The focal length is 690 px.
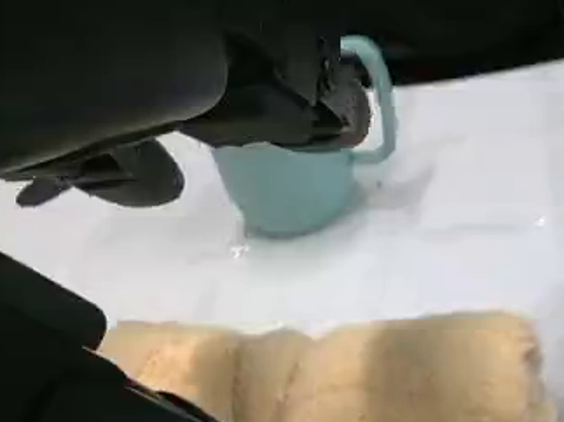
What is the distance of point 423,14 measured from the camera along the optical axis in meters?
0.81

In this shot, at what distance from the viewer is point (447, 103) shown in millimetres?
455

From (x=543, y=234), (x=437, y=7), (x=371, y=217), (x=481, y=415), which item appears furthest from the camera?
(x=437, y=7)

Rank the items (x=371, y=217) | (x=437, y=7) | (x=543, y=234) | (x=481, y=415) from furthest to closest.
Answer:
1. (x=437, y=7)
2. (x=371, y=217)
3. (x=543, y=234)
4. (x=481, y=415)

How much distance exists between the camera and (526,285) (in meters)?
0.29

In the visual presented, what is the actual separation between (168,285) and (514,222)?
0.605ft

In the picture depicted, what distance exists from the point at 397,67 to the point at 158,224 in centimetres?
49.9

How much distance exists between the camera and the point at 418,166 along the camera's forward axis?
0.40m

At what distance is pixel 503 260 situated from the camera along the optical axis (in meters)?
0.31

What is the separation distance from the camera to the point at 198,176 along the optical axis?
0.49 metres

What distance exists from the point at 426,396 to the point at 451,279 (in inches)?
5.29

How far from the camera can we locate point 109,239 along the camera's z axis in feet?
1.49

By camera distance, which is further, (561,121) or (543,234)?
(561,121)

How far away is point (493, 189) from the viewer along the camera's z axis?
362 millimetres

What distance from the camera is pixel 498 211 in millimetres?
345

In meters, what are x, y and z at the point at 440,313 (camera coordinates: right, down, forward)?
(0.068, 0.044, 0.298)

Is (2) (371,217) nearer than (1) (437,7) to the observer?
Yes

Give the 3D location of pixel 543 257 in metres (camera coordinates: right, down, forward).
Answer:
(0.114, 0.021, 0.307)

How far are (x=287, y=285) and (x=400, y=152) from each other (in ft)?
0.41

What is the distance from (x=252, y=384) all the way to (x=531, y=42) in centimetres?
68.3

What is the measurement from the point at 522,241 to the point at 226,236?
16.7cm

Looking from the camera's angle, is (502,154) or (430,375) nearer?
(430,375)

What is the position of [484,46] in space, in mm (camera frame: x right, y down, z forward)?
(226, -185, 809)
